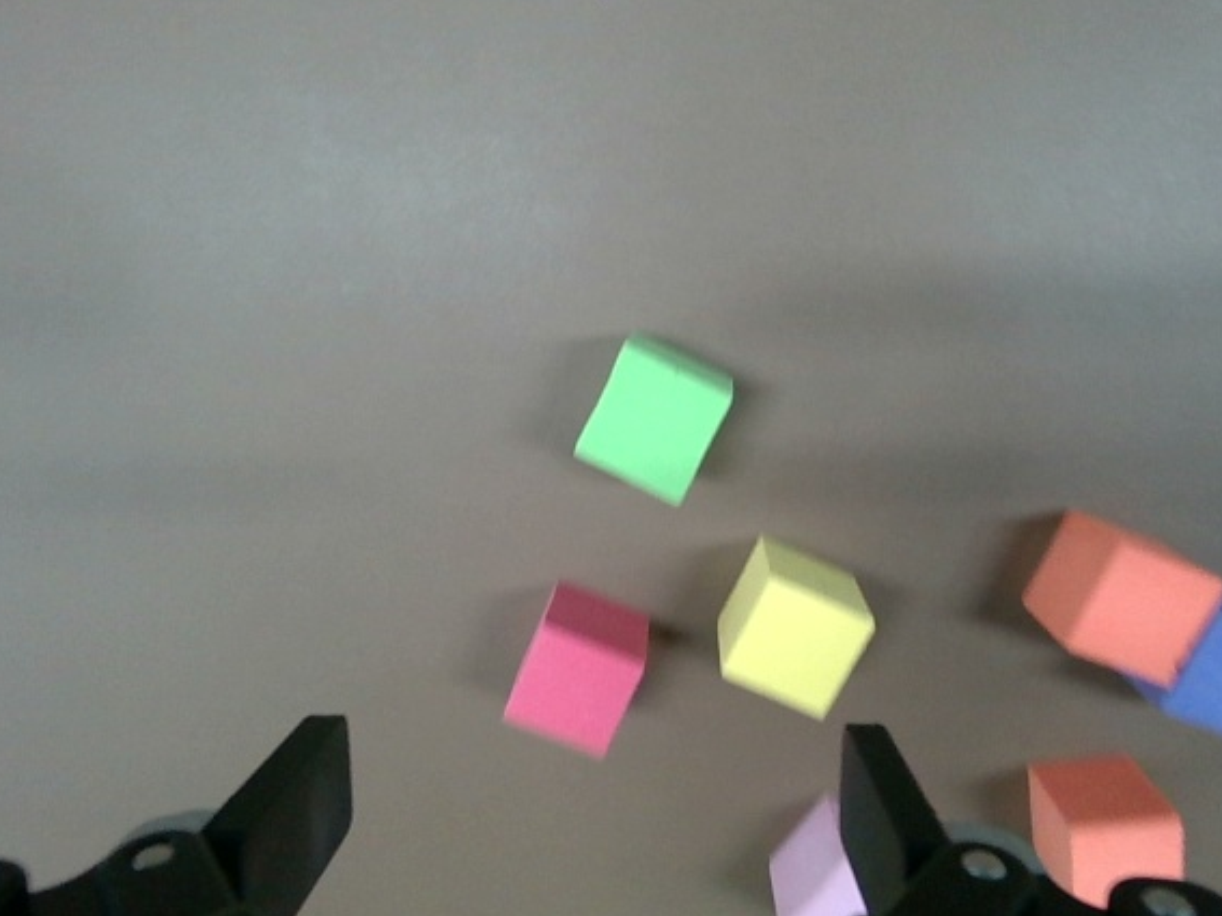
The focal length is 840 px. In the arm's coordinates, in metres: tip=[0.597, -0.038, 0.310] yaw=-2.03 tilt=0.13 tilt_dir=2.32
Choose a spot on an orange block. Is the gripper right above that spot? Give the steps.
Orange block: at (1104, 828)
Going straight down, the gripper lands at: (650, 471)
Error right in the image: about 0.245 m
Error up in the image: about -0.208 m
Image right, in the arm's axes = (cos(yaw), sin(yaw)) = (cos(-2.03), sin(-2.03)) = (-0.443, -0.896)
Image up, in the arm's axes = (-sin(yaw), cos(yaw)) = (0.896, -0.443)
Move = error right * image right + error up * image up = 0.245 * (-0.443, -0.896) + (-0.208) * (0.896, -0.443) = (-0.295, -0.127) m
Goal = tip + move = (0.597, -0.038) + (-0.295, -0.127) = (0.302, -0.165) m
Length of the move = sqrt((-0.295)^2 + (-0.127)^2) = 0.321 m
Lined up (within 0.02 m)? 0.321 >= 0.02, so no
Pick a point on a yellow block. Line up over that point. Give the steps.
Yellow block: at (798, 626)
Going straight down, the gripper lands at: (650, 471)
Error right in the image: about 0.073 m
Error up in the image: about -0.082 m
Image right, in the arm's axes = (cos(yaw), sin(yaw)) = (cos(-2.03), sin(-2.03)) = (-0.443, -0.896)
Image up, in the arm's axes = (-sin(yaw), cos(yaw)) = (0.896, -0.443)
Move = error right * image right + error up * image up = 0.073 * (-0.443, -0.896) + (-0.082) * (0.896, -0.443) = (-0.106, -0.029) m
Goal = tip + move = (0.597, -0.038) + (-0.106, -0.029) = (0.491, -0.067) m
Length of the move = sqrt((-0.106)^2 + (-0.029)^2) = 0.110 m
Lined up before the move (within 0.02 m)? 0.110 >= 0.02, so no
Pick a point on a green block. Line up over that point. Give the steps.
Green block: at (658, 414)
Going straight down, the gripper lands at: (650, 471)
Error right in the image: about 0.004 m
Error up in the image: about 0.029 m
Image right, in the arm's axes = (cos(yaw), sin(yaw)) = (cos(-2.03), sin(-2.03)) = (-0.443, -0.896)
Image up, in the arm's axes = (-sin(yaw), cos(yaw)) = (0.896, -0.443)
Move = error right * image right + error up * image up = 0.004 * (-0.443, -0.896) + 0.029 * (0.896, -0.443) = (0.024, -0.016) m
Goal = tip + move = (0.597, -0.038) + (0.024, -0.016) = (0.621, -0.054) m
Length of the move = sqrt(0.024^2 + (-0.016)^2) = 0.029 m
Lined up before the move (within 0.02 m)? 0.029 >= 0.02, so no
